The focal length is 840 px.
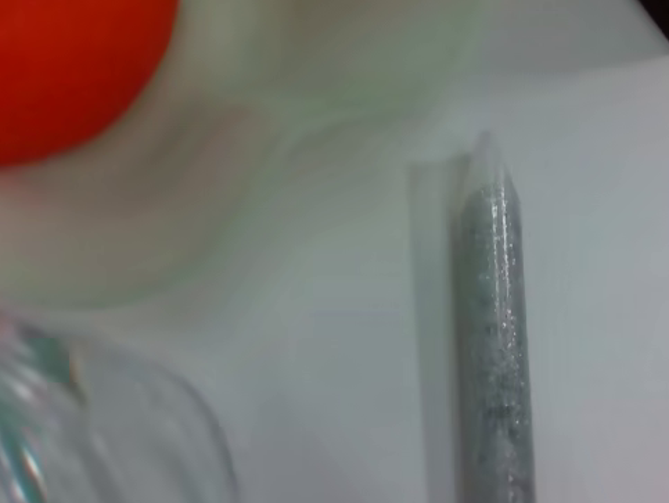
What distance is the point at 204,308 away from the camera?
200 mm

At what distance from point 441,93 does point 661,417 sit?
3.71 inches

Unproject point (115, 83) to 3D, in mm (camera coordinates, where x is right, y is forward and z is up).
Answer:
(-48, 182, 37)

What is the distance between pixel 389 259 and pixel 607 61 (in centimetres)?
7.8

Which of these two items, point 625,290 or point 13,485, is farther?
point 625,290

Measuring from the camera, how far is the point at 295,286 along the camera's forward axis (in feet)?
0.665

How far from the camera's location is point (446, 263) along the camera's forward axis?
20.7 centimetres

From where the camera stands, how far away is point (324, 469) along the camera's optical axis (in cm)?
19.5

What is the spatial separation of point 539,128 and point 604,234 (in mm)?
31

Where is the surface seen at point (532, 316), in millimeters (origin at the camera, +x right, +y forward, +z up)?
(48, 207, -16)

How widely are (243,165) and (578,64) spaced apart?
91 millimetres

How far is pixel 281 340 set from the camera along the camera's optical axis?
200 mm

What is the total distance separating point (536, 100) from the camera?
0.218 m

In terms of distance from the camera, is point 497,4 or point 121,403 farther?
point 497,4

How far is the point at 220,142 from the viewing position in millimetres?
203

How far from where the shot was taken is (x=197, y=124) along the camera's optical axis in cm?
20.2

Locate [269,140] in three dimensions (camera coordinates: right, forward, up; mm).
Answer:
(-16, 207, 27)

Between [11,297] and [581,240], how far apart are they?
137 millimetres

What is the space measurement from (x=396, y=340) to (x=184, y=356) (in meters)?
0.050

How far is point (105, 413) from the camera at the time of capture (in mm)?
190
